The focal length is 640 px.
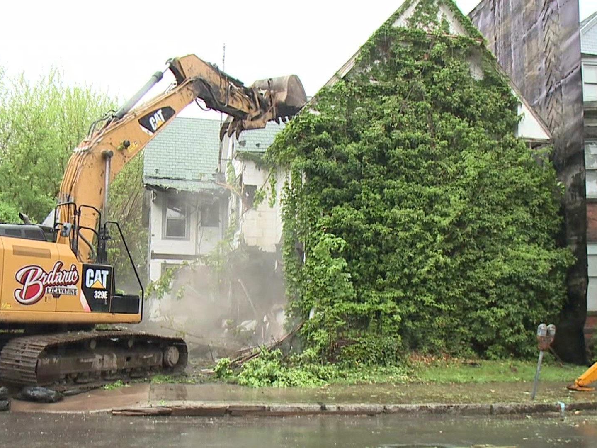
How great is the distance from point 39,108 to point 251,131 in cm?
752

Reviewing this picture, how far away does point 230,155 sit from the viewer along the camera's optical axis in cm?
2129

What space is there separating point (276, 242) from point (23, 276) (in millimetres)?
7945

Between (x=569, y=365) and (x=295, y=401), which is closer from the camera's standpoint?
(x=295, y=401)

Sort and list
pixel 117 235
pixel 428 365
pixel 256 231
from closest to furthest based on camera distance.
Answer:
1. pixel 428 365
2. pixel 256 231
3. pixel 117 235

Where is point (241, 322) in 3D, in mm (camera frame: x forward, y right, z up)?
(16960, -1536, -2640)

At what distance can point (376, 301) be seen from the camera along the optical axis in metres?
13.5

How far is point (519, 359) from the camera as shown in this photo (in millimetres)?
14373

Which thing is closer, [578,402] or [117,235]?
[578,402]

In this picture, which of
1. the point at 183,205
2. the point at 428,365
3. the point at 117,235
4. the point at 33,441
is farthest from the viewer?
the point at 117,235

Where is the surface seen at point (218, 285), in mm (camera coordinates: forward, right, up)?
(17675, -2238, -1716)

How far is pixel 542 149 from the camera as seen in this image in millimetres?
15460

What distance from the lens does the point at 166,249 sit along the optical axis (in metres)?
22.5

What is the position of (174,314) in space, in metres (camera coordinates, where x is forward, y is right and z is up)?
(18.51, -3.63, -2.65)

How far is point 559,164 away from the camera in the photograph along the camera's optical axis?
50.8 feet

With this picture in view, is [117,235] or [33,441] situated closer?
[33,441]

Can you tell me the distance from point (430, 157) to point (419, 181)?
0.70 metres

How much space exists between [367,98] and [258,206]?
13.7ft

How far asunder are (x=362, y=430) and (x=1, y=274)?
215 inches

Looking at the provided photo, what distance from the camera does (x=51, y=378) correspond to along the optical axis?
9496 millimetres

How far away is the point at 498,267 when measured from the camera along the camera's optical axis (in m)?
14.3

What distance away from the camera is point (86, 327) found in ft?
35.3

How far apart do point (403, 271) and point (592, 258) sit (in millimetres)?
6249
